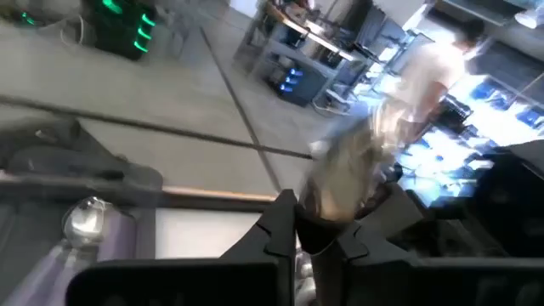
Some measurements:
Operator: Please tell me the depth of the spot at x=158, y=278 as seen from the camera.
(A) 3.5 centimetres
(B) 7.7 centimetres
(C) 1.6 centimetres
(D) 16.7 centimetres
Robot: (A) 3.5 centimetres
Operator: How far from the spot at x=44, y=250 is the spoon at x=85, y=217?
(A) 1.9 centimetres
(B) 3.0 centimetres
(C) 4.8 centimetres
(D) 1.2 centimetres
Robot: (C) 4.8 centimetres
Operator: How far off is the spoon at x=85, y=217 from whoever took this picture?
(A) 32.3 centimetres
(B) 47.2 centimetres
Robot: (A) 32.3 centimetres
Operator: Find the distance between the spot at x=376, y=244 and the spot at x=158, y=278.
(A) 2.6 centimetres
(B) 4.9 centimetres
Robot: (B) 4.9 centimetres
